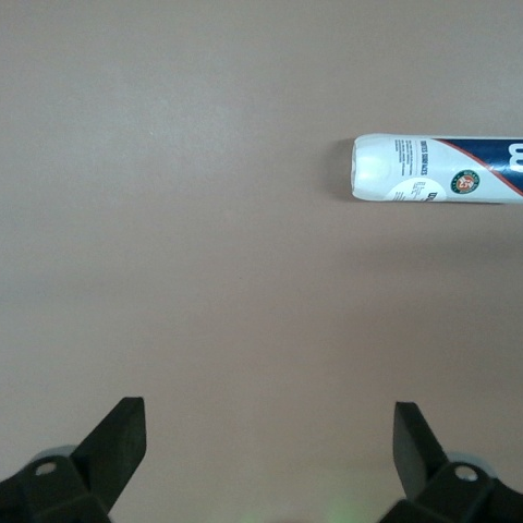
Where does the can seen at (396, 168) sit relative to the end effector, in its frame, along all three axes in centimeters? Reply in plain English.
Should be 11.7 cm right, 14.1 cm up and 30.2 cm forward.
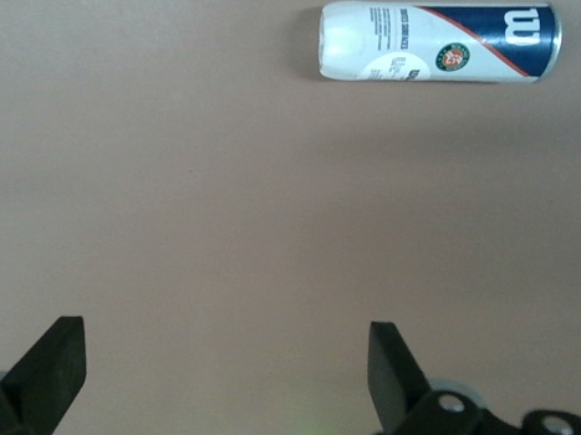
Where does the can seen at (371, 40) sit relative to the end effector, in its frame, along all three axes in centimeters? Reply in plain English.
Should be 11.3 cm right, 15.3 cm up and 28.9 cm forward.
